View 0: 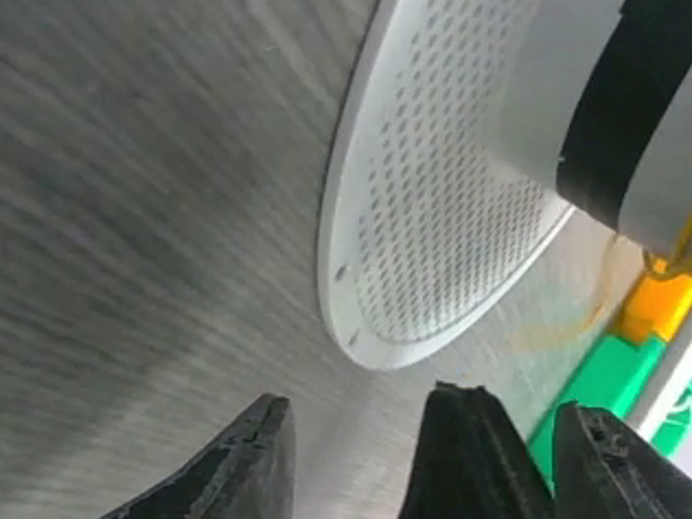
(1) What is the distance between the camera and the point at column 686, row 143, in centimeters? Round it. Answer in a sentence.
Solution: The z-distance from the camera to the point at column 686, row 143 is 19 centimetres.
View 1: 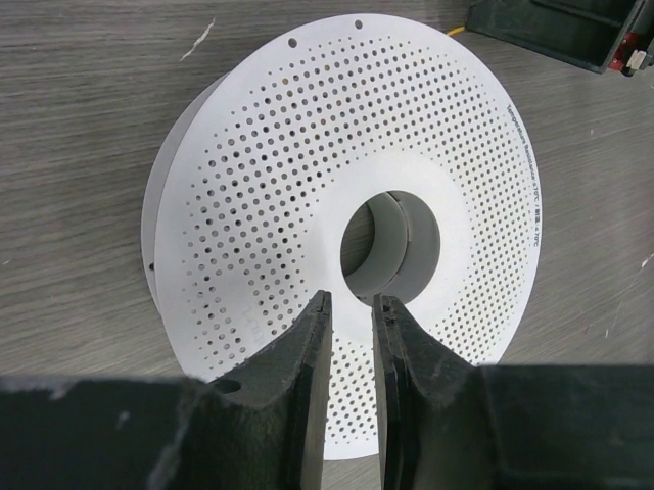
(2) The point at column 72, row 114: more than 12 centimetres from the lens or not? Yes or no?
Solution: Yes
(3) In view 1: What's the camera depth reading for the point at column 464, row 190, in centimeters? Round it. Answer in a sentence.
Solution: The estimated depth of the point at column 464, row 190 from the camera is 20 centimetres.
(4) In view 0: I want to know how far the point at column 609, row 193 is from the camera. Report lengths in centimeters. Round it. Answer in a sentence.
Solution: The camera depth at the point at column 609, row 193 is 21 centimetres.
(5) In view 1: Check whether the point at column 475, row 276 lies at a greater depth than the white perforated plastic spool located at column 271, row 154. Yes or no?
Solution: Yes
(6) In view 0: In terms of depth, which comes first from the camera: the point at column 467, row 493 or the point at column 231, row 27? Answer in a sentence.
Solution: Checking the point at column 467, row 493 against the point at column 231, row 27, the one with less depth is the point at column 231, row 27.
